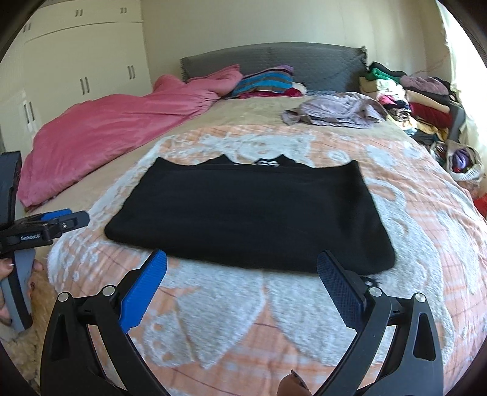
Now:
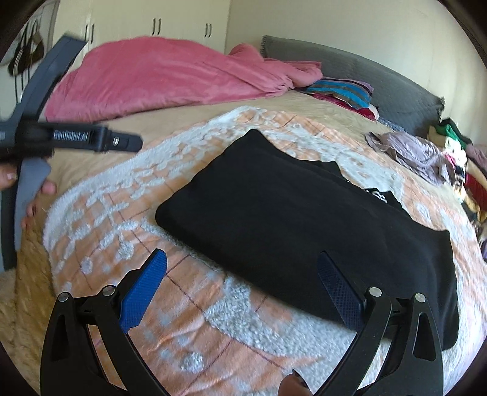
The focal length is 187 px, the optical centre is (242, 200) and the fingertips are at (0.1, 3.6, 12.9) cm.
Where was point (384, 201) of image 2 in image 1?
[274, 165]
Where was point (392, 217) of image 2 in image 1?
[279, 175]
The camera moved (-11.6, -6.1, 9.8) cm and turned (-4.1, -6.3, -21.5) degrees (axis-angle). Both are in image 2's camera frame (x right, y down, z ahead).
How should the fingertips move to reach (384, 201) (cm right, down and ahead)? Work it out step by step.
Same point in image 1: (274, 165)
Lens distortion: too large to triangulate
Depth ≈ 24.1 cm
Right of the camera ≈ 23.3 cm
Down from the camera ≈ 0.2 cm
Offset = (right, down, depth) − fingertips = (23.3, 0.2, 24.1) − (0.1, 3.6, 12.9) = (23.2, -3.4, 11.2) cm
If I closed now, would that point be between the fingertips? no
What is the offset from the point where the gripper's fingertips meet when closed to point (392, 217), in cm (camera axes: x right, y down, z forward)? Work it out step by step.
Same point in image 1: (279, 175)
Lens distortion: too large to triangulate
Depth ≈ 21.7 cm
Right of the camera ≈ 23.1 cm
Down from the camera ≈ 2.7 cm
Offset = (right, down, depth) − fingertips = (23.1, 2.7, 21.7) − (0.1, 3.6, 12.9) = (23.0, -0.9, 8.8) cm
If I closed now, would that point be between the fingertips? no
